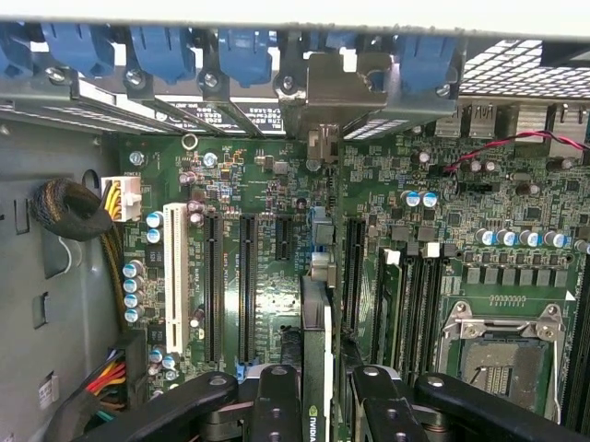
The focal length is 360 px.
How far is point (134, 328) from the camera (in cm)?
21.7
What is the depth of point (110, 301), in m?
0.213
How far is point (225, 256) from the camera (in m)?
0.213
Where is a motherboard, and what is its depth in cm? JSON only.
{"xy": [449, 273], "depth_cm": 21.4}
